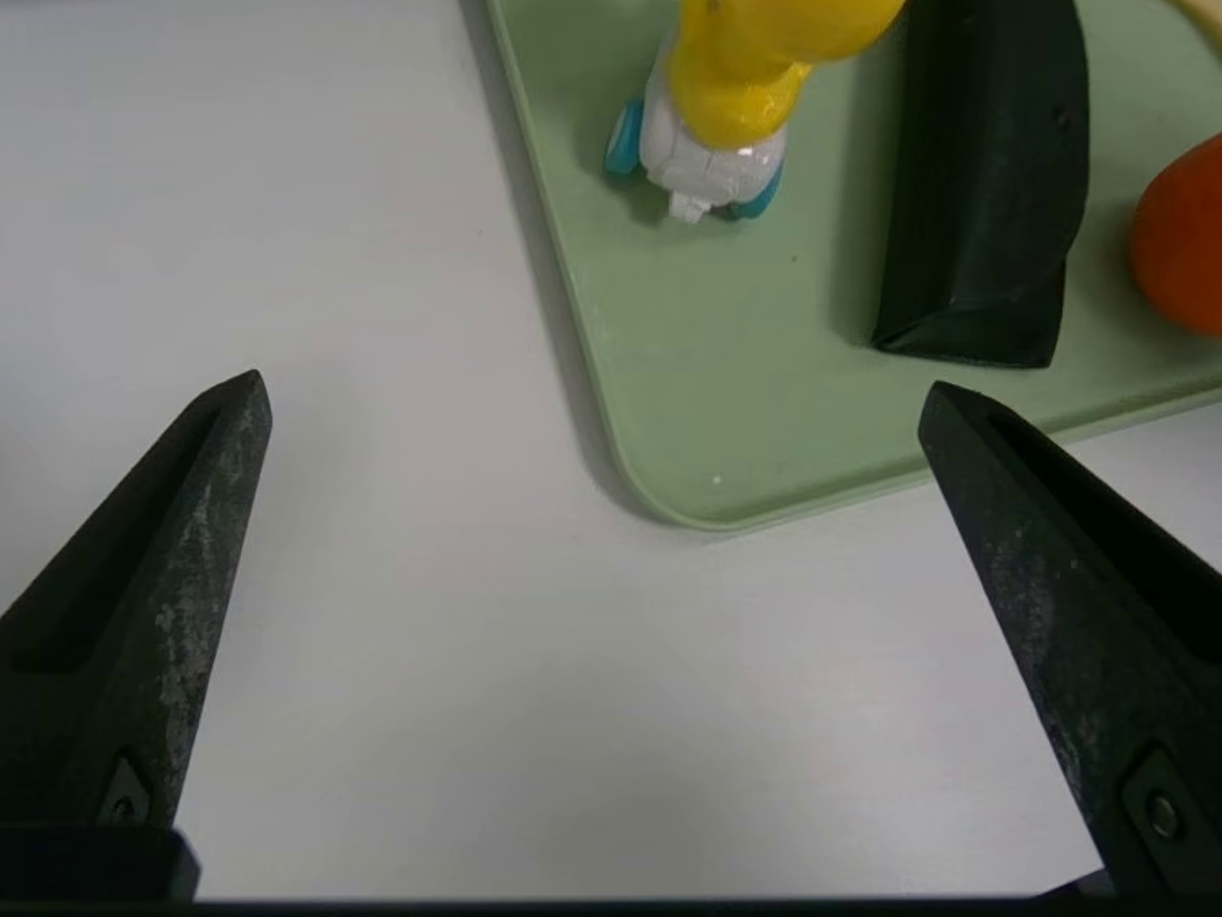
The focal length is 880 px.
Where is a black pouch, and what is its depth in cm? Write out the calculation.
Pixel: (995, 104)
Edge pixels: (899, 138), (1088, 158)
Size in pixels = sqrt((1088 - 899)^2 + (158 - 138)^2) = 190 px
True size ≈ 6.4 cm
Depth = focal length * true size / size in pixels = 880 * 6.4 / 190 = 29.6 cm
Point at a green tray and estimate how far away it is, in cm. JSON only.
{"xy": [759, 410], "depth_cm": 29.9}
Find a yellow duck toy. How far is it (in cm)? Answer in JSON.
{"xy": [789, 2], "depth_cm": 21.7}
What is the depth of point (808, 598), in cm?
29.2
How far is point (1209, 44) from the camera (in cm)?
37.0
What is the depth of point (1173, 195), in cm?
30.4
